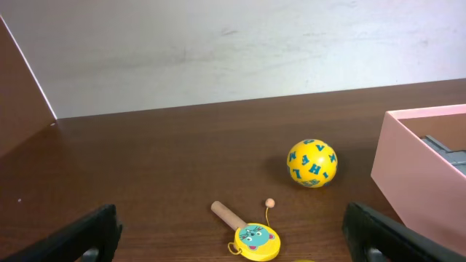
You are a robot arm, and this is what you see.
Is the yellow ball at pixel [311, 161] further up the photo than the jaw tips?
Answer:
yes
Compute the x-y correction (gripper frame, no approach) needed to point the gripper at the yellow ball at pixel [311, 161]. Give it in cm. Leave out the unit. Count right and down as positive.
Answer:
10.2, 10.1
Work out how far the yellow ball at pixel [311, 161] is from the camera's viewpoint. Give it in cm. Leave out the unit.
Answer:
31.4
